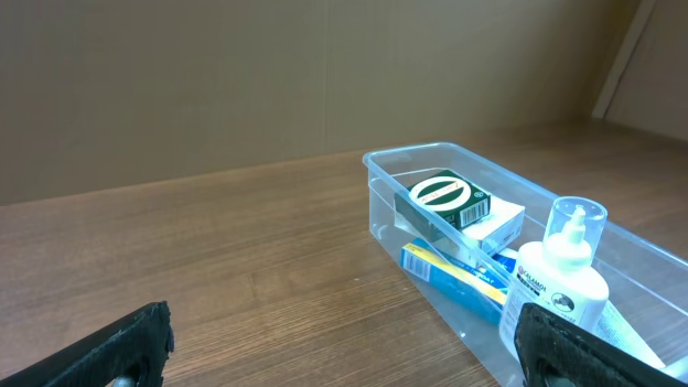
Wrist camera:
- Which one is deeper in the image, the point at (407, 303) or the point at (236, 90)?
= point at (236, 90)
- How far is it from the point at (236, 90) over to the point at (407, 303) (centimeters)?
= 40.8
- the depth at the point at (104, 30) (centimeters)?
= 45.5
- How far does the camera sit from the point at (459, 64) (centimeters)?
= 69.3
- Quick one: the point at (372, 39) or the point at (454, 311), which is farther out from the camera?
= point at (372, 39)
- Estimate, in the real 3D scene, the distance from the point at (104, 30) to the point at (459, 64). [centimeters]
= 58.3
